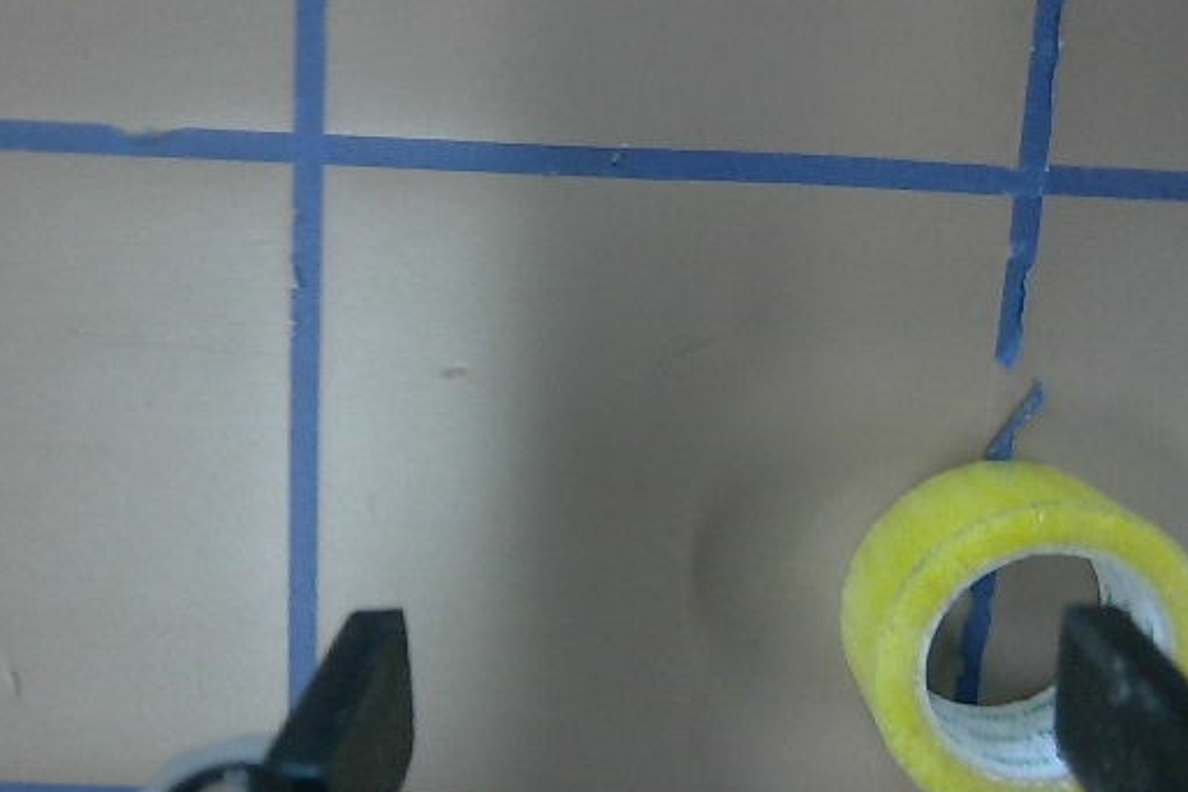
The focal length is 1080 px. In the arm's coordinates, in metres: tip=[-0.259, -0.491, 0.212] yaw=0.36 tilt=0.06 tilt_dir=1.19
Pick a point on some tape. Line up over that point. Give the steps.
Tape: at (987, 515)
Where the gripper would land: (674, 385)
Error right in the picture: about 0.095 m
Error up in the picture: about -0.036 m
Picture right, in the arm's axes = (cos(yaw), sin(yaw)) = (cos(0.36), sin(0.36)) = (0.936, 0.352)
Picture up, in the arm's axes = (-sin(yaw), cos(yaw)) = (-0.352, 0.936)
Move = error right * picture right + error up * picture up = 0.095 * (0.936, 0.352) + (-0.036) * (-0.352, 0.936) = (0.102, 0.000) m
New position = tip + move = (-0.259, -0.491) + (0.102, 0.000) = (-0.157, -0.491) m
Distance to move = sqrt(0.102^2 + 0.000^2) = 0.102 m
Lined up to begin with (within 0.02 m)? 0.102 >= 0.02, so no
